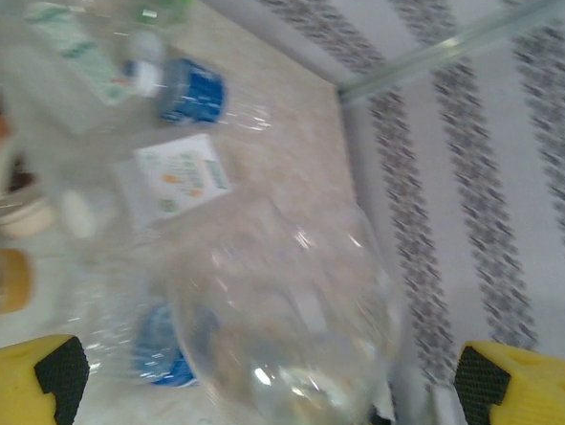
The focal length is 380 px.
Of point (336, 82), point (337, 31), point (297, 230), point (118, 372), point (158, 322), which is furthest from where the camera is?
point (336, 82)

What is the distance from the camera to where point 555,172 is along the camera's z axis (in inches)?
24.66

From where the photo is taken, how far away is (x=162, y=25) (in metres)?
0.356

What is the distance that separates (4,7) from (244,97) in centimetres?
30.2

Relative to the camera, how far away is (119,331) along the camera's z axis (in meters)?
0.301

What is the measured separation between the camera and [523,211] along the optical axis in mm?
650

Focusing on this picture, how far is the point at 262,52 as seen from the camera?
0.577m

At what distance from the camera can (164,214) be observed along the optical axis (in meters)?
0.300

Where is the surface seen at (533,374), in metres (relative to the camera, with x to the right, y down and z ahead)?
(0.047, 0.030, 0.071)

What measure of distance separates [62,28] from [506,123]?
684 mm

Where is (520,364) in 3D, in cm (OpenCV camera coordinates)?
(4.8, 3.0, 7.6)

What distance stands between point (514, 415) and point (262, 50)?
0.587 m

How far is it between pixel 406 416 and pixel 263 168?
586 millimetres

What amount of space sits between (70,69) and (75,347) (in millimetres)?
232

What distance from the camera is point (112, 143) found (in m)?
0.334

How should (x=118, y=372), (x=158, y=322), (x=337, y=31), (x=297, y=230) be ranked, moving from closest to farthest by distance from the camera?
(x=118, y=372), (x=158, y=322), (x=297, y=230), (x=337, y=31)

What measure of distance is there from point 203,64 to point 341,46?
31.9 centimetres

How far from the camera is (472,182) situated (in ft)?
2.288

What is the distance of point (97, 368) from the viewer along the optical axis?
28.0 centimetres

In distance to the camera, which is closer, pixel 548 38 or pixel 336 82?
pixel 548 38

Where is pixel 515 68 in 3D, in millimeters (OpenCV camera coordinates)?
(403, -248, 664)

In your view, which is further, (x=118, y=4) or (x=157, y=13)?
(x=157, y=13)

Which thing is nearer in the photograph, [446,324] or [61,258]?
[61,258]
